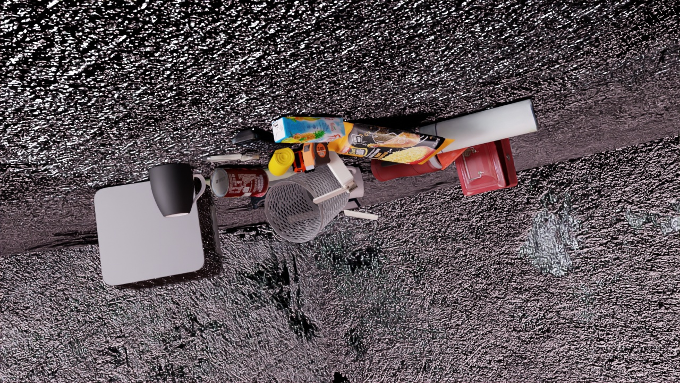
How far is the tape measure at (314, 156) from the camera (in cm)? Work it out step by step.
Opposite edges: (302, 156), (329, 156)
Physical size across the view: about 5.4 cm
Apparent size = 329 - 302 = 27 px
Focal length: about 490 px
Distance = focal length * physical size / apparent size = 490 * 5.4 / 27 = 98.0 cm
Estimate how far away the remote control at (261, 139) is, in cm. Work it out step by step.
Opposite edges: (231, 138), (292, 144)
Physical size across the view: about 10.9 cm
Apparent size = sqrt((292 - 231)^2 + (144 - 138)^2) = 61 px
Distance = focal length * physical size / apparent size = 490 * 10.9 / 61 = 87.6 cm
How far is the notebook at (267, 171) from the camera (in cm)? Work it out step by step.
Opposite edges: (206, 180), (294, 174)
Physical size across the view: about 23.5 cm
Apparent size = sqrt((294 - 206)^2 + (180 - 174)^2) = 88 px
Distance = focal length * physical size / apparent size = 490 * 23.5 / 88 = 130.9 cm
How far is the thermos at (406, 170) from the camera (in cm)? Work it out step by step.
Opposite edges: (371, 170), (442, 166)
Physical size across the view: about 17.8 cm
Apparent size = sqrt((442 - 371)^2 + (170 - 166)^2) = 71 px
Distance = focal length * physical size / apparent size = 490 * 17.8 / 71 = 122.8 cm
